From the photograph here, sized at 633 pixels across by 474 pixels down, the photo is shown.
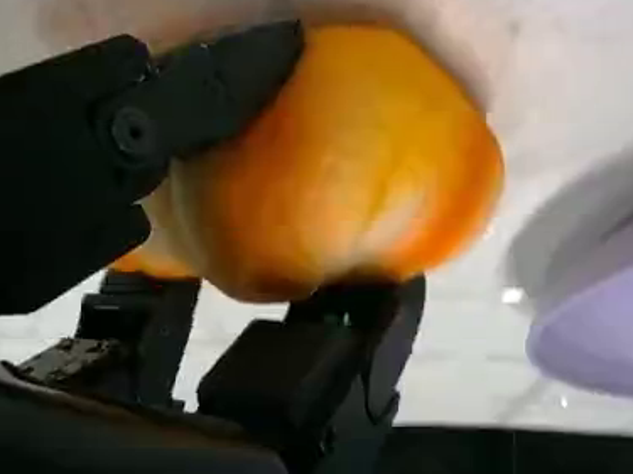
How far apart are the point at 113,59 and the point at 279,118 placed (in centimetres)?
3.0

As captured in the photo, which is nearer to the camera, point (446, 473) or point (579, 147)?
point (579, 147)

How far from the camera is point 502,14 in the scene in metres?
0.132

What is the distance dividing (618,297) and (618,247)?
67 mm

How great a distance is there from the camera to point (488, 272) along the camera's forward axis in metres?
0.241

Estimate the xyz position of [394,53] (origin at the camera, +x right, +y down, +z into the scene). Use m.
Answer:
(0.013, -0.032, 0.119)

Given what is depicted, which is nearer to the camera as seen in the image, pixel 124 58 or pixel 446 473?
pixel 124 58

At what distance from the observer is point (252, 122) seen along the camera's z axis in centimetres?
10.8

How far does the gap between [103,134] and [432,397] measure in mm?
377

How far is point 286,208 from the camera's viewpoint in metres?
0.106

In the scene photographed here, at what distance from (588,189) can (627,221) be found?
2.3cm

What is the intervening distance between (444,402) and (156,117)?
1.252ft

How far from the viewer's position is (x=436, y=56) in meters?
0.144

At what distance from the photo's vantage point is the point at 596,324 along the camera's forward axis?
24.9 centimetres

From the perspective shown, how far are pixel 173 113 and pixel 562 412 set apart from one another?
41.4 cm

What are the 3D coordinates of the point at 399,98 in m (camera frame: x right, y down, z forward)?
(0.014, -0.023, 0.113)

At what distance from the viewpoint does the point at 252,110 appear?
10.7 centimetres

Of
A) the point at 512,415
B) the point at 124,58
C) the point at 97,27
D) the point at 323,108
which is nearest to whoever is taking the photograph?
the point at 124,58

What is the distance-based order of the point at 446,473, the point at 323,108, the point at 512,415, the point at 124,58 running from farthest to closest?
1. the point at 446,473
2. the point at 512,415
3. the point at 323,108
4. the point at 124,58

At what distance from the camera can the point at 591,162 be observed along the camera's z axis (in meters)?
0.174

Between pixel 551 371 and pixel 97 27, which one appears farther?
pixel 551 371

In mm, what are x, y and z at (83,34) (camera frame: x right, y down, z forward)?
(-50, -44, 144)

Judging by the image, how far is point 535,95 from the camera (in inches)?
6.01
